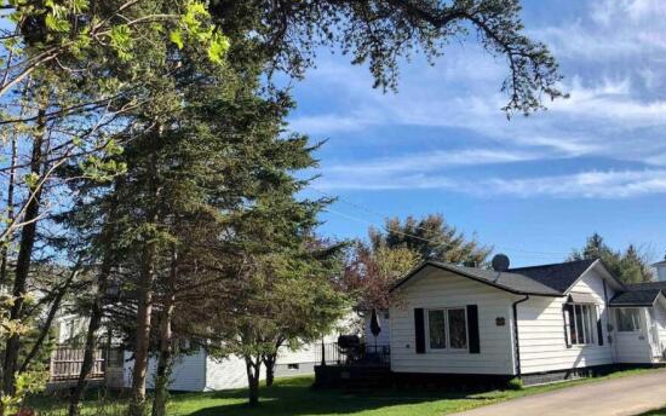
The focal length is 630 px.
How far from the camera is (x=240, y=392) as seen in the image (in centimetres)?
2491

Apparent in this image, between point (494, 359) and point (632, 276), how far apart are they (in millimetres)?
41663

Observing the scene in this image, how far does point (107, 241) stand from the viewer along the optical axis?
908 cm

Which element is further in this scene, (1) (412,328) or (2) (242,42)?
(1) (412,328)

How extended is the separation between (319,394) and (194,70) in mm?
13919

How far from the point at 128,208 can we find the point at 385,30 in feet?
16.6

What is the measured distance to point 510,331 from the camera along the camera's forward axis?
19.2 metres

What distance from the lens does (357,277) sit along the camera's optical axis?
82.0ft

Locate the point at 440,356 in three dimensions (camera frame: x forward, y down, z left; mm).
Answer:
(20780, 4929, -3562)

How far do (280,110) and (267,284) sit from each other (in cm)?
302

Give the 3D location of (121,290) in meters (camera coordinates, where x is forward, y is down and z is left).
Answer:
(10.58, 1.38, 3.52)

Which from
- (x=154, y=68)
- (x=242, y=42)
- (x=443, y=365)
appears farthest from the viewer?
(x=443, y=365)

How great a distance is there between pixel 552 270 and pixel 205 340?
16.5m

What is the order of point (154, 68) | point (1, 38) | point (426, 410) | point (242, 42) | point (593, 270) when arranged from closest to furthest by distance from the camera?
point (1, 38)
point (154, 68)
point (242, 42)
point (426, 410)
point (593, 270)

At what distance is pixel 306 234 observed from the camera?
684 inches

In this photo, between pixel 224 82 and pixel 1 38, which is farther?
pixel 224 82

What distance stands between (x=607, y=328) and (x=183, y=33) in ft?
81.8

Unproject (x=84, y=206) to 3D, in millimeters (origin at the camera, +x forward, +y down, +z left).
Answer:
(9219, -25, 3602)

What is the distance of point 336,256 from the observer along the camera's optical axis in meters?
16.3

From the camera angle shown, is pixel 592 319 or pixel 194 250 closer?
pixel 194 250

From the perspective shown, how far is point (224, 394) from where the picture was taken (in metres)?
24.0

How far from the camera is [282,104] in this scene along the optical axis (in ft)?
35.9

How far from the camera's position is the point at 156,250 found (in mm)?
10004
